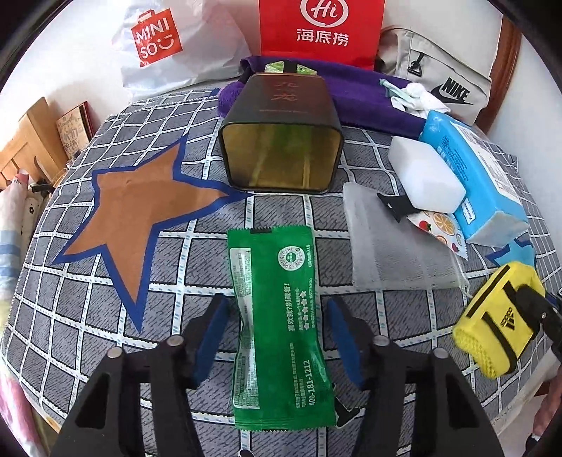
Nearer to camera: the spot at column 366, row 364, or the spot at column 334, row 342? Closer: the spot at column 366, row 364
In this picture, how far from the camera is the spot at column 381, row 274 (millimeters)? Approximately 132 mm.
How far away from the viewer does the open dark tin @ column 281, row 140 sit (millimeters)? About 125 mm from the camera.
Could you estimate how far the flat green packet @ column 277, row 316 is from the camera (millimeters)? Approximately 114 mm.
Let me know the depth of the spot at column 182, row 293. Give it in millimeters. Estimated at 123 mm.
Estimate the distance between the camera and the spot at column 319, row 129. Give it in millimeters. Estimated at 115 mm.
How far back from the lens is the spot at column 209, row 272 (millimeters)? Roughly 130 mm from the viewpoint.
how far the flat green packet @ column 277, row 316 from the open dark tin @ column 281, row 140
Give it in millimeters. It's about 106 mm.
